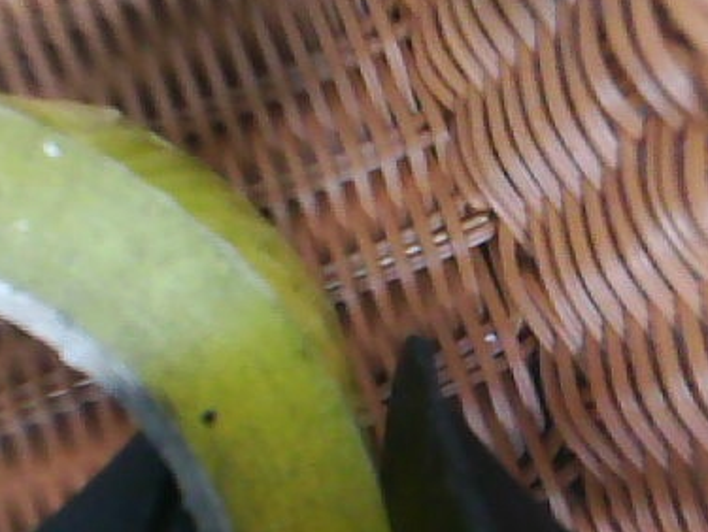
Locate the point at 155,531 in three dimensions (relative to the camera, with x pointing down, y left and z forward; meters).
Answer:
(0.023, 0.017, 0.081)

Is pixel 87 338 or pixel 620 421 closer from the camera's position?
pixel 87 338

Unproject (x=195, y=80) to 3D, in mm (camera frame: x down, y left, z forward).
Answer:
(-35, 30, 171)

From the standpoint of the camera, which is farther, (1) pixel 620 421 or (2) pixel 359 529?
(1) pixel 620 421

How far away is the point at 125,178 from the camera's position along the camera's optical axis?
8.2cm

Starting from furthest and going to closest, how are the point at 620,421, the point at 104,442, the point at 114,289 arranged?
the point at 104,442 > the point at 620,421 > the point at 114,289

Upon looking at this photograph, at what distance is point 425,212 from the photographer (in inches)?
6.60

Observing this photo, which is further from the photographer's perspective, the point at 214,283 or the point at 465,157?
the point at 465,157

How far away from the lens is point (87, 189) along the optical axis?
0.265 feet

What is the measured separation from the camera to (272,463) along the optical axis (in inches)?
3.45

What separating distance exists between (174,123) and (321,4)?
0.035 m

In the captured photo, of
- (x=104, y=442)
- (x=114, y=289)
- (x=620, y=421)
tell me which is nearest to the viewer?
(x=114, y=289)

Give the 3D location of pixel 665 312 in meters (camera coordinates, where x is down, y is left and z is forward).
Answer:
(0.007, -0.045, 0.135)

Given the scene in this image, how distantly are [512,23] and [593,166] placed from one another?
26 mm

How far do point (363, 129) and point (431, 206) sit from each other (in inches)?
0.74

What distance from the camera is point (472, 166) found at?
0.523ft

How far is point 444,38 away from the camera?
15.8cm

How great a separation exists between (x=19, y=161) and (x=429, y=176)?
0.318ft

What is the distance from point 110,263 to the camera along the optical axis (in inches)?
3.20

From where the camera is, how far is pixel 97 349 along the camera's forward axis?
0.082 meters

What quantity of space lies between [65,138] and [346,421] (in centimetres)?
3.7

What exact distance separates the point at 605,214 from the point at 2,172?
9.1 cm

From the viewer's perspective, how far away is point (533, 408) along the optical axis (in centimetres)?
16.2
